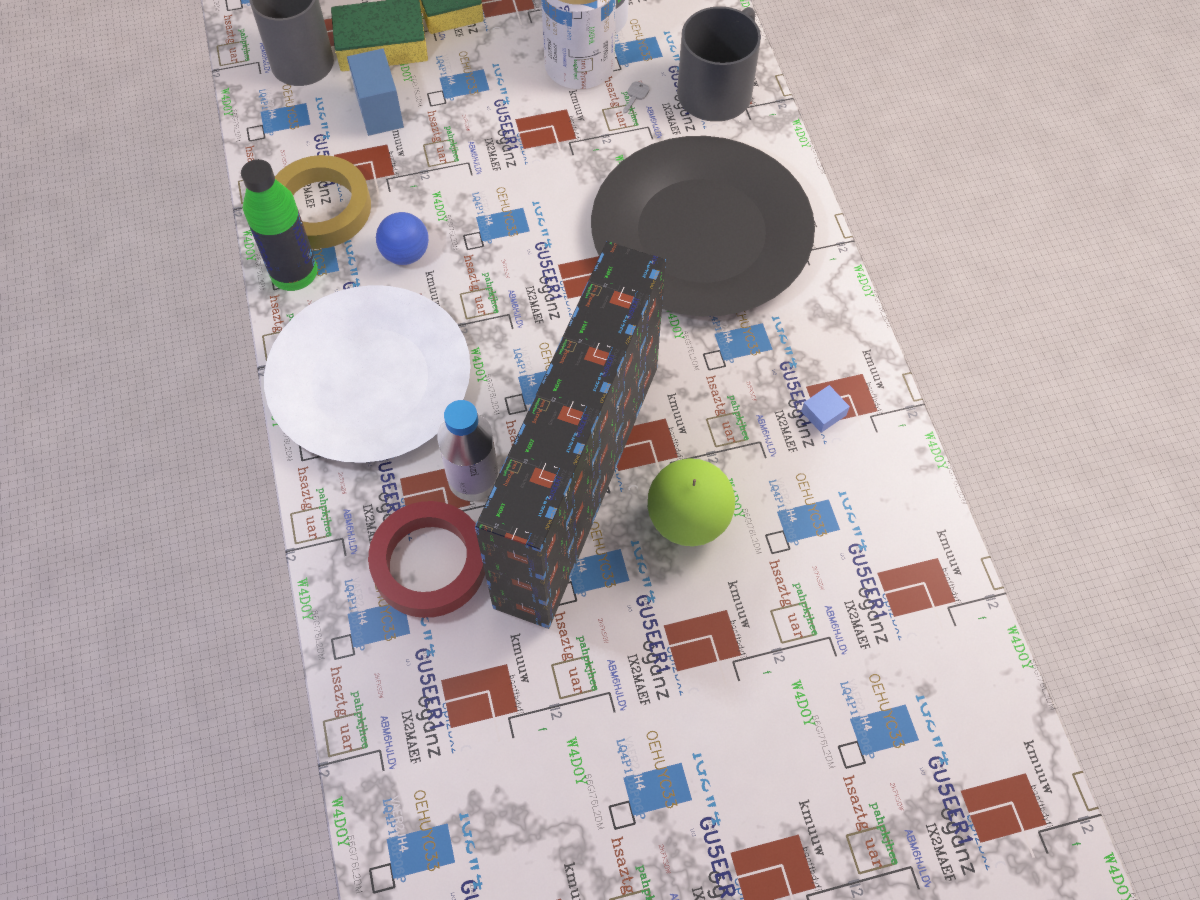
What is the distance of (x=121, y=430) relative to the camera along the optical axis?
201.3 centimetres

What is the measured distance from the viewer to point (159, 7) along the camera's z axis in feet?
8.004

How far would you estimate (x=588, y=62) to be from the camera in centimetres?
142.8

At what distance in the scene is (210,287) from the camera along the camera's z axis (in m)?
2.140

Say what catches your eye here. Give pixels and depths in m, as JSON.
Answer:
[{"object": "mug", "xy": [715, 81], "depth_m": 1.392}, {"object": "box", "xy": [573, 437], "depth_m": 1.042}]

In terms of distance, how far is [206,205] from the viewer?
2220 millimetres

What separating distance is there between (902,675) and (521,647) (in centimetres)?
35.2

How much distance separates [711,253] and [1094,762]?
968 mm

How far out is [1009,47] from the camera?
2.393 meters

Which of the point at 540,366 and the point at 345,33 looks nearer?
the point at 540,366

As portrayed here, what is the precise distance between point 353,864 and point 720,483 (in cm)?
46.7

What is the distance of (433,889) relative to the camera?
1063mm

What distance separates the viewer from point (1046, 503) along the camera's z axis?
1955 millimetres

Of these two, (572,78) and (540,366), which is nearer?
(540,366)

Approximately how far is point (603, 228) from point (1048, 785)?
2.342 ft

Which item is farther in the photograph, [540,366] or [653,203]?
[653,203]

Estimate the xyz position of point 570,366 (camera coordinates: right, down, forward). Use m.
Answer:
(-0.025, -0.072, 1.073)

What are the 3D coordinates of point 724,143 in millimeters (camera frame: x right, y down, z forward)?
(141, -347, 1414)
